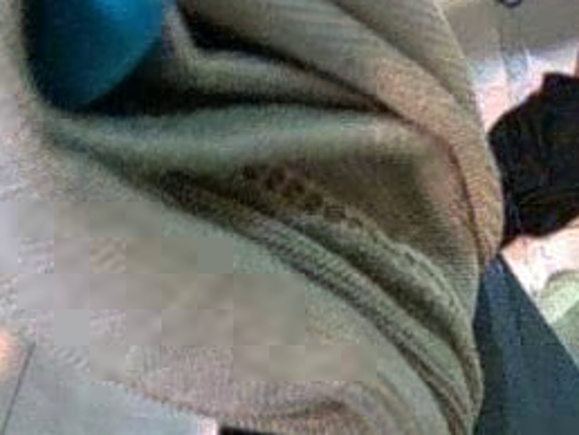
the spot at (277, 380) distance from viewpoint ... 64 mm
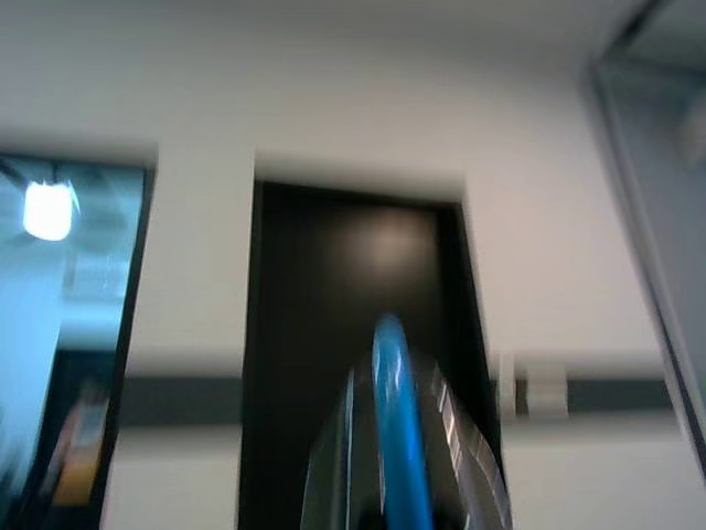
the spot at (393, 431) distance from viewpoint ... 73 mm
